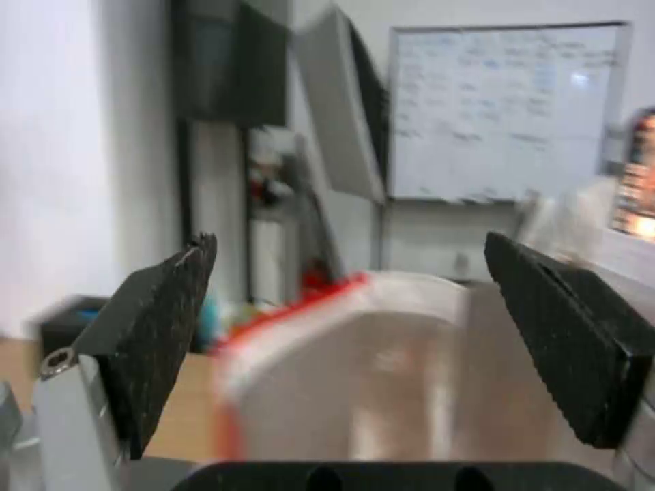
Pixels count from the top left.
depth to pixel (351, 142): 166 cm
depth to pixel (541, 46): 247 cm
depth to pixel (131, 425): 8 cm
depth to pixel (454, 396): 35 cm
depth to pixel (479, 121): 260 cm
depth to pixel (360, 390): 35 cm
